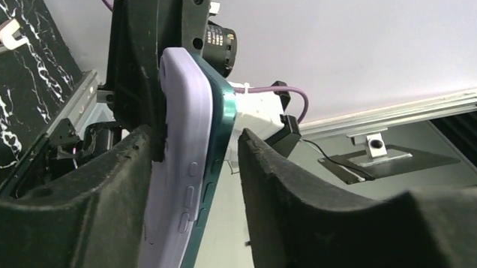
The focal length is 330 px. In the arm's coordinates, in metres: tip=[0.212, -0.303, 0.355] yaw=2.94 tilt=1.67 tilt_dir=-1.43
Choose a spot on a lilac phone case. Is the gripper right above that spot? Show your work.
Lilac phone case: at (179, 172)
Going straight down, the gripper lands: left of the picture
Error right in the picture ≈ 0.014 m
Error up in the picture ≈ -0.012 m
Picture right, in the arm's axes = (cos(yaw), sin(yaw)) = (cos(2.94), sin(2.94)) = (-0.980, 0.200)
Picture up, in the arm's axes = (-sin(yaw), cos(yaw)) = (-0.200, -0.980)
Move = error right × picture right + error up × picture up = 0.014 × (-0.980, 0.200) + (-0.012) × (-0.200, -0.980) = (-0.011, 0.015) m
New position = tip + move = (0.212, -0.303) + (-0.011, 0.015) = (0.201, -0.288) m
Distance to move = √((-0.011)² + 0.015²) = 0.019 m
Lined up (within 0.02 m)? 0.019 < 0.02, so yes
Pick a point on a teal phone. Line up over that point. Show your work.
Teal phone: at (223, 94)
Going straight down, the gripper lands: left of the picture
Error right in the picture ≈ -0.009 m (as if seen from straight overhead; perspective puts the point's pixel right of the landing spot)
Error up in the picture ≈ 0.008 m
Picture right, in the arm's axes = (cos(yaw), sin(yaw)) = (cos(2.94), sin(2.94)) = (-0.980, 0.200)
Picture up, in the arm's axes = (-sin(yaw), cos(yaw)) = (-0.200, -0.980)
Move = error right × picture right + error up × picture up = -0.009 × (-0.980, 0.200) + 0.008 × (-0.200, -0.980) = (0.007, -0.010) m
New position = tip + move = (0.212, -0.303) + (0.007, -0.010) = (0.219, -0.313) m
Distance to move = √(0.007² + (-0.010)²) = 0.012 m
Lined up already (within 0.02 m)? 0.012 < 0.02, so yes
